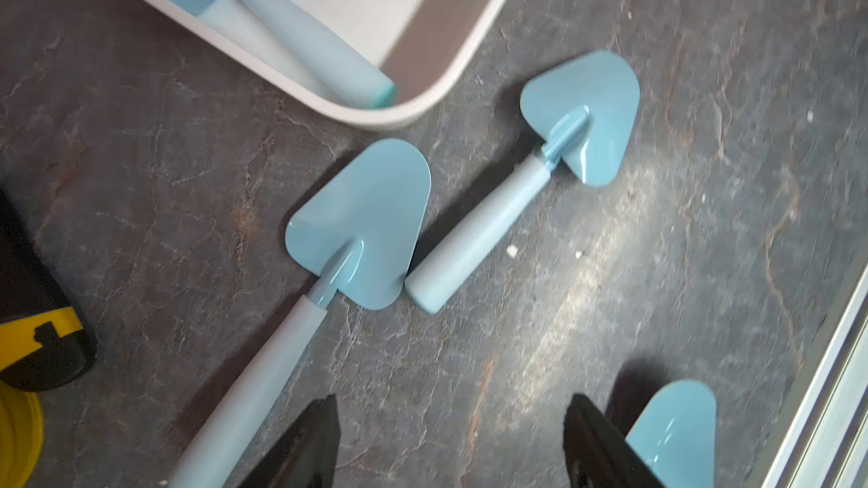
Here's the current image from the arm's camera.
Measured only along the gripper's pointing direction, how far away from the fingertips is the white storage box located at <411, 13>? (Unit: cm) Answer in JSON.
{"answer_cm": 19.5}
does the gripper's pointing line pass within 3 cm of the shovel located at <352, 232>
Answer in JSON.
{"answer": false}
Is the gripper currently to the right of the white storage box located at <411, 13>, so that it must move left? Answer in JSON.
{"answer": true}
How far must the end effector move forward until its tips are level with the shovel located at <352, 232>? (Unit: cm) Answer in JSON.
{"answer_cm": 12.5}
